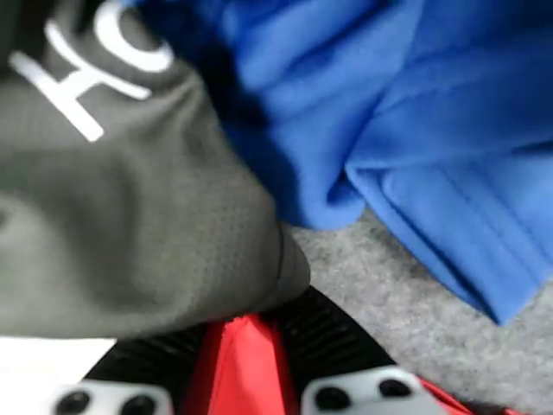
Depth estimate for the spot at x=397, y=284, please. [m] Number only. 0.111
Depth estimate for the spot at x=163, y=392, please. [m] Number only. 0.074
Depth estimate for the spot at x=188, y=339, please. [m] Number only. 0.091
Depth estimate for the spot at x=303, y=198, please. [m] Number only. 0.092
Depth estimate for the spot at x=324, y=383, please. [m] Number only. 0.075
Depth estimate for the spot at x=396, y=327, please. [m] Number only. 0.119
